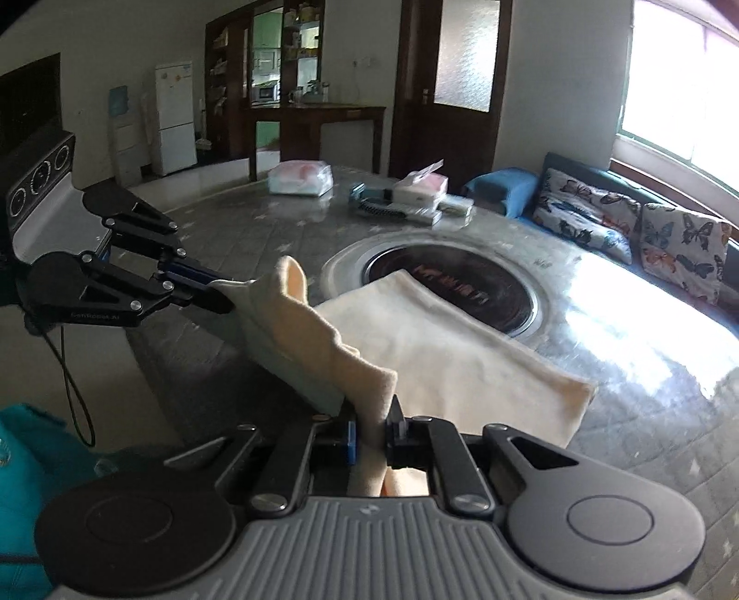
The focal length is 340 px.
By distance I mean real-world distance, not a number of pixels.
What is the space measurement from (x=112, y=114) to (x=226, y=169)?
173.9 centimetres

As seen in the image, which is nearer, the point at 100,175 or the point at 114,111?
the point at 114,111

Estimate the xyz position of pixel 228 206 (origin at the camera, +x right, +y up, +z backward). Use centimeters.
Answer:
(-29.5, 23.8, -64.7)

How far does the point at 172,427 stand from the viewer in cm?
24.6

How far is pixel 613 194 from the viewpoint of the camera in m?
1.471

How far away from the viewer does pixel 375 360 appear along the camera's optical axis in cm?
31.0

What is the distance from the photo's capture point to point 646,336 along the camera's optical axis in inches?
15.03

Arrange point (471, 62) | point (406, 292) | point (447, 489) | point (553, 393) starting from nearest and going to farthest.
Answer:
1. point (447, 489)
2. point (553, 393)
3. point (406, 292)
4. point (471, 62)

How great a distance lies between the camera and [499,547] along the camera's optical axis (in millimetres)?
43

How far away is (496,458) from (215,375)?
0.928ft

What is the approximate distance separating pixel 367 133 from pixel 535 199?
4.878 ft

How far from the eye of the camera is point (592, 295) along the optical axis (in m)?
0.458

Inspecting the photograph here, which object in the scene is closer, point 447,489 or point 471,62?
point 447,489

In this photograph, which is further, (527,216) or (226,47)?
(226,47)

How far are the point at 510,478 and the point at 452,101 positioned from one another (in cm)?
290.7

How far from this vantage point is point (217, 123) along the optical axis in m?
3.689

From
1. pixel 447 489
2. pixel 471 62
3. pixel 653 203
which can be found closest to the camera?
pixel 447 489

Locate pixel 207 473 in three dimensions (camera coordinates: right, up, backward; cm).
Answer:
(-3.5, -3.3, -6.3)

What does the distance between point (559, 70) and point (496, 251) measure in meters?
1.944

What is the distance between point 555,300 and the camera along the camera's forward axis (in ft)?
1.440

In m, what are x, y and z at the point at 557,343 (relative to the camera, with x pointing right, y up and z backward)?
(0.219, -0.028, -0.356)

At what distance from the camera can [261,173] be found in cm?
314.7

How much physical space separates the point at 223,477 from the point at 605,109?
2.393 metres
